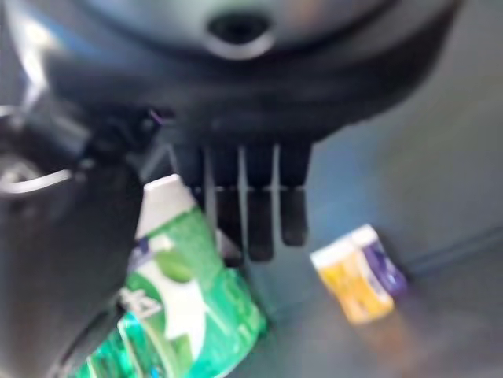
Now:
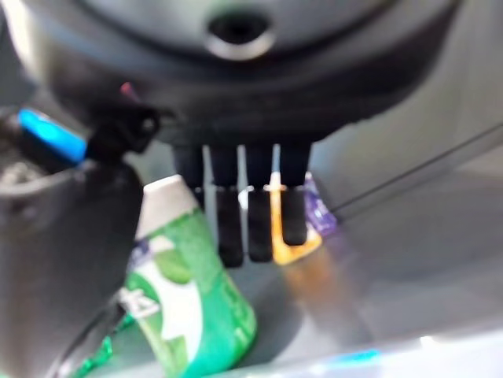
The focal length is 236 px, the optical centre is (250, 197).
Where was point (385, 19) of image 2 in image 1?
on the gripper
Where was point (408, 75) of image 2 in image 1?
on the gripper
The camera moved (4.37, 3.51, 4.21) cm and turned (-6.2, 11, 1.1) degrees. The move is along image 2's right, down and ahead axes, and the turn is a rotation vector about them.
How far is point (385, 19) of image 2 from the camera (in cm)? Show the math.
Match in image 1: it moves with the camera, so can't triangulate
Estimated depth ≈ 4.2 cm
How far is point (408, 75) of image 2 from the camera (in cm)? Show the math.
Match in image 1: it moves with the camera, so can't triangulate
Estimated depth ≈ 5.2 cm
